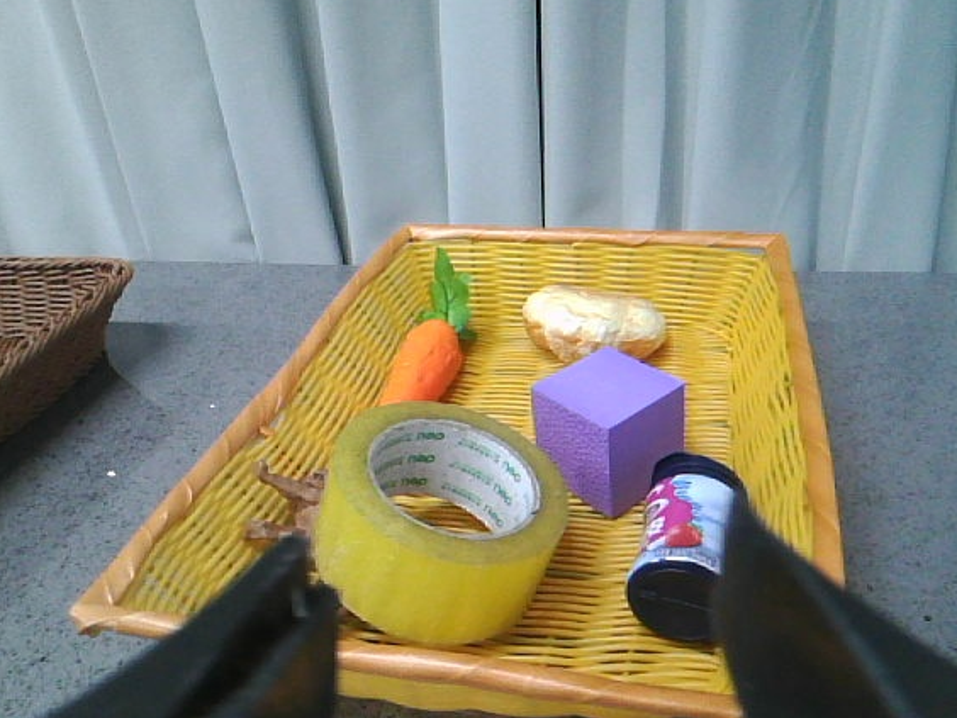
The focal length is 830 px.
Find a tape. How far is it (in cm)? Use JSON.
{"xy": [435, 584], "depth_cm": 33.6}
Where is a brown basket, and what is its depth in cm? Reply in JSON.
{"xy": [46, 347], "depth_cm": 54.3}
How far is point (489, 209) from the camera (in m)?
0.753
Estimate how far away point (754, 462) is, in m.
0.447
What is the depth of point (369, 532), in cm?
33.9
